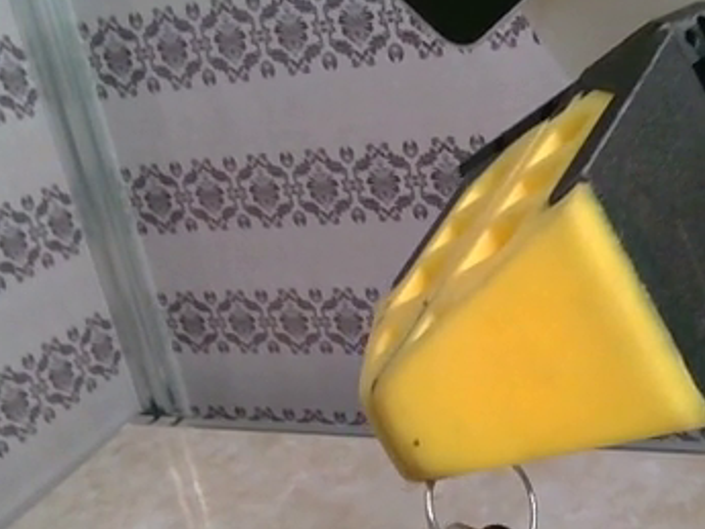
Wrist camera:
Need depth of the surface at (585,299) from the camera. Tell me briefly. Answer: Estimated at 9.8 cm.
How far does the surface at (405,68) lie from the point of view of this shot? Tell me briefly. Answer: 67.1 cm, roughly.
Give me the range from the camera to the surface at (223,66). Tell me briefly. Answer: It's roughly 73.7 cm from the lens.
